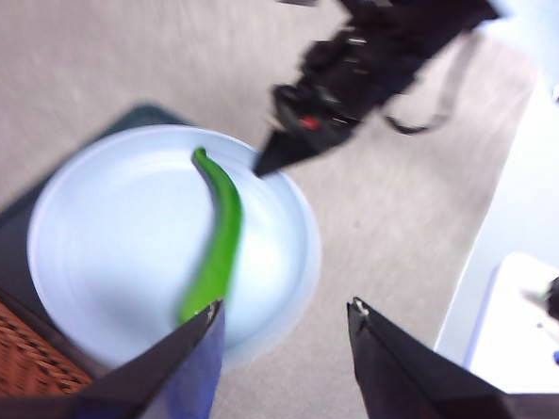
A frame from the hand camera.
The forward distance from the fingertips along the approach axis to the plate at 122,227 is 21.6 centimetres.
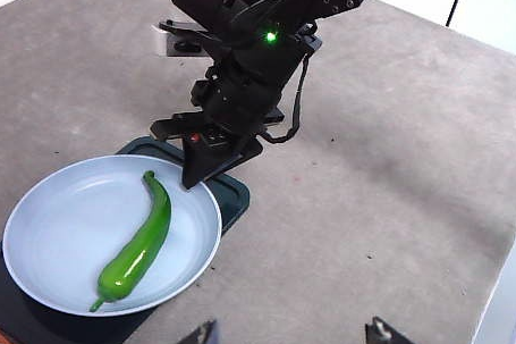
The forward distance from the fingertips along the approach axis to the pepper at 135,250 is 34.2 centimetres.
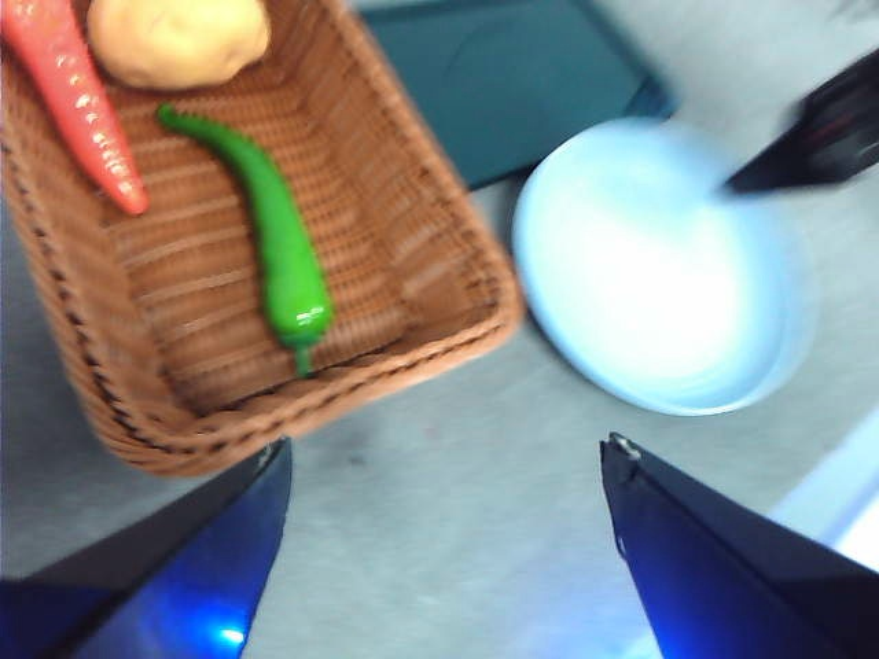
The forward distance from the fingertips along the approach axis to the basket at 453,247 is 20.6 centimetres.
